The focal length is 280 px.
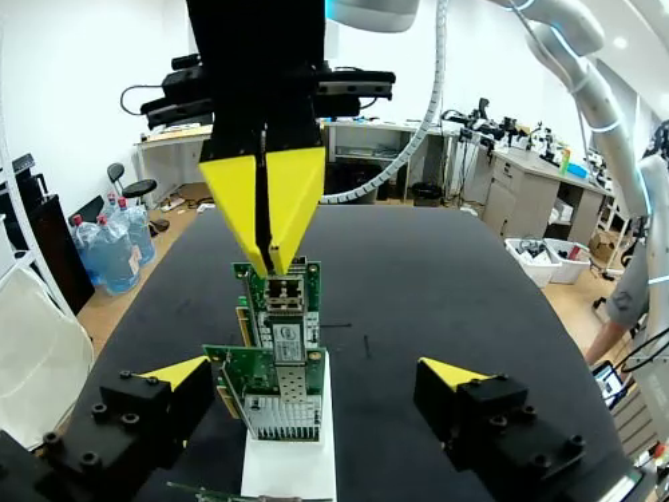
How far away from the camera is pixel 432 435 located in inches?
8.75

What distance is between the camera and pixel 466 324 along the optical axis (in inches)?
13.91

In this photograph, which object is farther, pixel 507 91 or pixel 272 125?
pixel 507 91

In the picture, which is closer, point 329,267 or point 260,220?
point 260,220

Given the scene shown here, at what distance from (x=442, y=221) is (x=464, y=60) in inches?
107.49

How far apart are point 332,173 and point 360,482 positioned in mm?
2470

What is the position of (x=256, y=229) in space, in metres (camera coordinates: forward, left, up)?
(0.096, 0.027, 0.008)

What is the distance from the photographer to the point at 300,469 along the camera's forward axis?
0.610 feet

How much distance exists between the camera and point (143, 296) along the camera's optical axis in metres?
0.365

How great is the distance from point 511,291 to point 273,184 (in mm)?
466

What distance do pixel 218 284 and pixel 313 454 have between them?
29.1cm

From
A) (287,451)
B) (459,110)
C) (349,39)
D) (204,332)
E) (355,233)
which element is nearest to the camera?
(287,451)

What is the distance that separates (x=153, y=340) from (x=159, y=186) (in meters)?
2.943

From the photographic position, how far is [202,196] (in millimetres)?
2726

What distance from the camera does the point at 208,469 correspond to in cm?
17.8

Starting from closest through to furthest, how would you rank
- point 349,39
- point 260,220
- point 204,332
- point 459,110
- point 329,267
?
point 260,220 < point 204,332 < point 329,267 < point 349,39 < point 459,110

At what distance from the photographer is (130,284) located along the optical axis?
1442 millimetres

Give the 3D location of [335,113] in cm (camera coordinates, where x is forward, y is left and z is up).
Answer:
(15.4, -0.2, 8.2)

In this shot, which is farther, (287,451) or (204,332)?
(204,332)

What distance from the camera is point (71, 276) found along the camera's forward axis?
115.2 cm

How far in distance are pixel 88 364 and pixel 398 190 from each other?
9.105 ft

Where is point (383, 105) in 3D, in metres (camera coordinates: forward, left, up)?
(2.549, -0.514, 1.470)

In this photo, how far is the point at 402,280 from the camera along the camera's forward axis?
1.422ft
